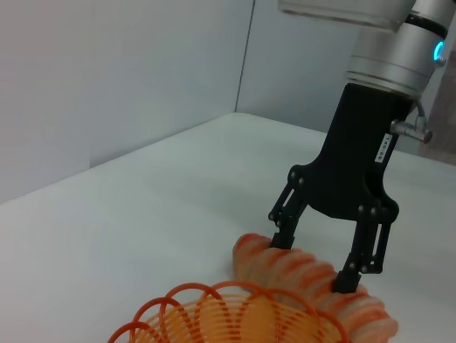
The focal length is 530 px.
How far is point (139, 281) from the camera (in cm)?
41.6
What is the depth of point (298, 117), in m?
0.877
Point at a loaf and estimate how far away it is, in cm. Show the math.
Pixel: (306, 283)
Endpoints: (236, 243), (392, 337)
Size in the image = sqrt((392 - 236)**2 + (337 - 243)**2) = 182 px
Real size ~ 13.0 cm
Depth = focal length * real size / size in the image = 530 * 13.0 / 182 = 37.9 cm
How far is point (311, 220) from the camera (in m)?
0.544
